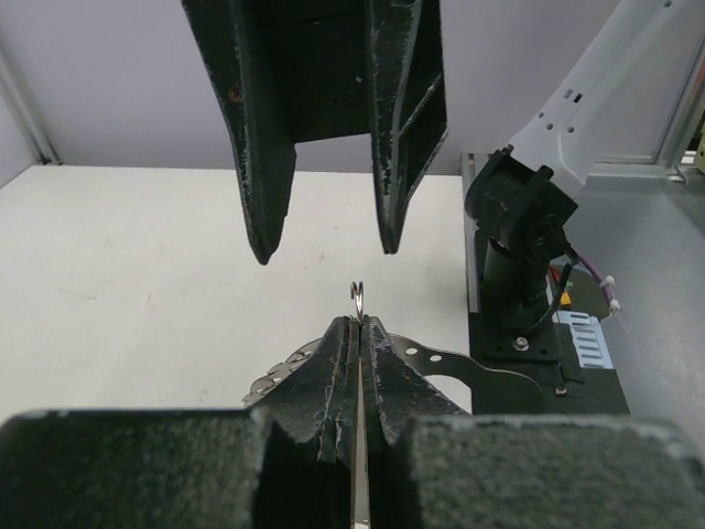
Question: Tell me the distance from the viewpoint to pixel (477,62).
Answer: 64.8 centimeters

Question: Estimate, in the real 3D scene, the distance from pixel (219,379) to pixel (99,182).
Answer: 45.2 centimeters

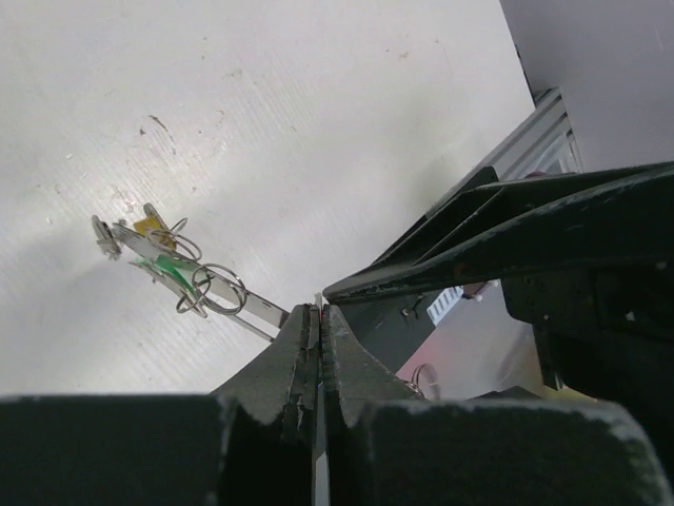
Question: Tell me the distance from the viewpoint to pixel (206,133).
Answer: 39.5 centimeters

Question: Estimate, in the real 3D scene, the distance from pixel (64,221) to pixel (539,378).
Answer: 70.0 centimeters

